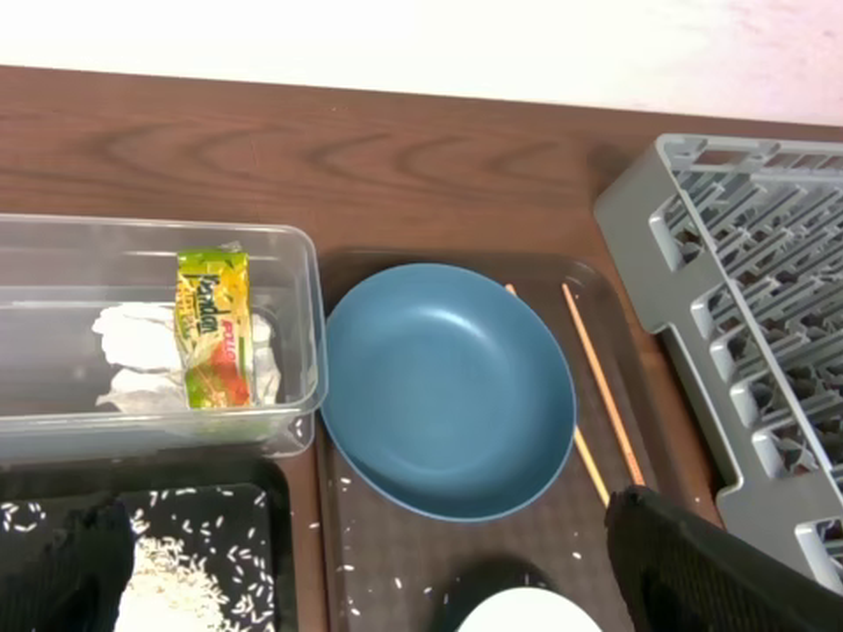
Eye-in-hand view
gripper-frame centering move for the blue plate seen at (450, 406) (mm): right by 68 and down by 195
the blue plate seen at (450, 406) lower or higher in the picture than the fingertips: higher
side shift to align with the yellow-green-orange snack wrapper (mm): left by 102
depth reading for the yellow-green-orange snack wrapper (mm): 378
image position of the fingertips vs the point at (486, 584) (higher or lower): higher
